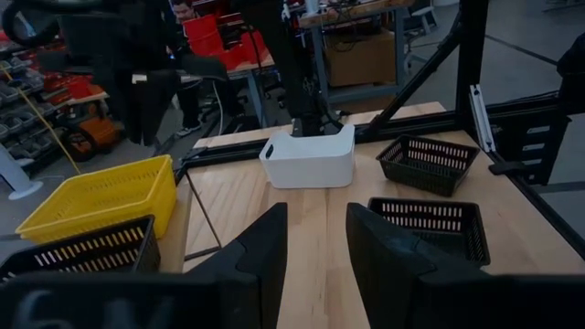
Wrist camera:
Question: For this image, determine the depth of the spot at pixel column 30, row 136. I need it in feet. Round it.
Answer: approximately 12 feet

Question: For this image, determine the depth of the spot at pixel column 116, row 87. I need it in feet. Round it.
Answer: approximately 1 foot

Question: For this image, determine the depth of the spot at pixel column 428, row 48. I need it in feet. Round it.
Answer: approximately 12 feet

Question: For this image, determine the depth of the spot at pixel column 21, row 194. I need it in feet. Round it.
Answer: approximately 11 feet

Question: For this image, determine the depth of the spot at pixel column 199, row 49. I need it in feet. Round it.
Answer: approximately 8 feet

